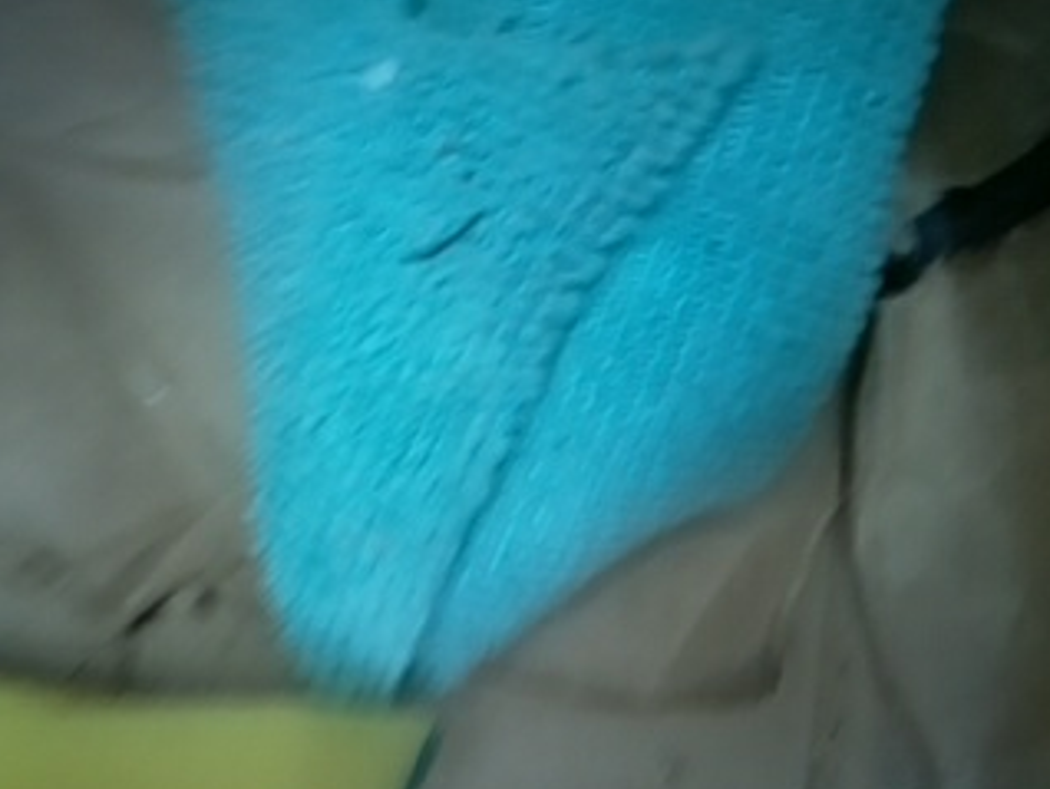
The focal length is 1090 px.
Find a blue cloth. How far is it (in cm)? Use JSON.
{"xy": [559, 103], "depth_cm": 8.4}
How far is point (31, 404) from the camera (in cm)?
12.6
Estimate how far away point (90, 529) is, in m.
0.12
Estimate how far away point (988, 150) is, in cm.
9.9
